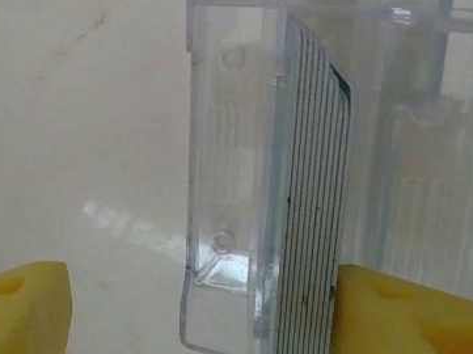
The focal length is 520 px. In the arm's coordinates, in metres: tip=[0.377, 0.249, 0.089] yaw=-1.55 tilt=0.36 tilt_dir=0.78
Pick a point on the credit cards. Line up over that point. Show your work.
Credit cards: at (317, 220)
Spot straight below the gripper: (254, 161)
Error right in the image ≈ 0.020 m
Error up in the image ≈ 0.016 m (as if seen from straight overhead; perspective puts the point's pixel below the landing spot)
Image right, in the arm's axes = (cos(yaw), sin(yaw)) = (cos(-1.55), sin(-1.55)) = (0.021, -1.000)
Image up, in the arm's axes = (-sin(yaw), cos(yaw)) = (1.000, 0.021)
Move = error right × image right + error up × image up = 0.020 × (0.021, -1.000) + 0.016 × (1.000, 0.021) = (0.016, -0.020) m
Goal = tip + move = (0.377, 0.249) + (0.016, -0.020) = (0.393, 0.229) m
Length of the move = √(0.016² + (-0.020)²) = 0.026 m
Already lined up (within 0.02 m)? 0.026 ≥ 0.02, so no
